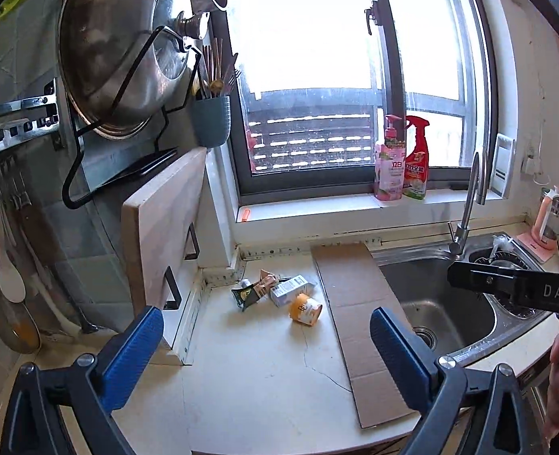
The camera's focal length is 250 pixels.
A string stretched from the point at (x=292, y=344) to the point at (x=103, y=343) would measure 39.6 centimeters.
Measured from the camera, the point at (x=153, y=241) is 27.0 centimeters away.
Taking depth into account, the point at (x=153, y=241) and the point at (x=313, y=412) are 36.4 centimeters apart.
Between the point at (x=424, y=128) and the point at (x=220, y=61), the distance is 60.7 centimeters.
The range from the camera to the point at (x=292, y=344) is 46.0 centimeters.
